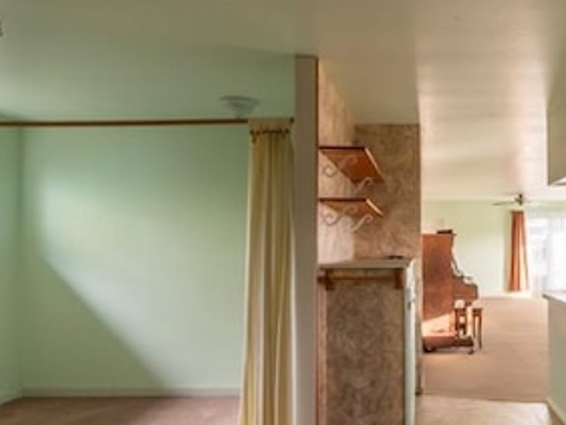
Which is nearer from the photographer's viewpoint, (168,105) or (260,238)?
(260,238)

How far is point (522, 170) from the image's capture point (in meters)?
6.92

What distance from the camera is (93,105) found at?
15.7 feet

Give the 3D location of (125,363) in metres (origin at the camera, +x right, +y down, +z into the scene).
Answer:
(-1.23, 1.28, 5.27)

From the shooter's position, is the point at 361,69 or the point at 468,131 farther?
the point at 468,131

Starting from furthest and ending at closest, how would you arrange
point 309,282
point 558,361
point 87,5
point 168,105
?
point 168,105 > point 558,361 > point 309,282 > point 87,5

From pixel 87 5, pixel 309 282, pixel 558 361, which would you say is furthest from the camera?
pixel 558 361

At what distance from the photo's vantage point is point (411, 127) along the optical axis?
483 cm

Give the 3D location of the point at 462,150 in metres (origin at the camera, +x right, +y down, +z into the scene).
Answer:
(1.87, -0.65, 5.78)

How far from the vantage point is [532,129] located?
4.63m

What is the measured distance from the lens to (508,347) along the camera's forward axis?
6681mm

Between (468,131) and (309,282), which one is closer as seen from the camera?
(309,282)

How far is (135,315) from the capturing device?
527cm

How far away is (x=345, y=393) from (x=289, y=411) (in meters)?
0.33

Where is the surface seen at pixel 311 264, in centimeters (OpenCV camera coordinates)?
(18, 29, 325)

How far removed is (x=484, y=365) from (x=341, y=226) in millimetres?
2811

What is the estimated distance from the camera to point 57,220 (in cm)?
549

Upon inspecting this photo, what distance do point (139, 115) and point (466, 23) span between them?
316 cm

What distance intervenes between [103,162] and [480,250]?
829cm

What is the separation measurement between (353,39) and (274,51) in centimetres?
50

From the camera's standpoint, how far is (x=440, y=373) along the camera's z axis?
559 cm

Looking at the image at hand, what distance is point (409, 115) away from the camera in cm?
449

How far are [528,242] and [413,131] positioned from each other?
299 inches
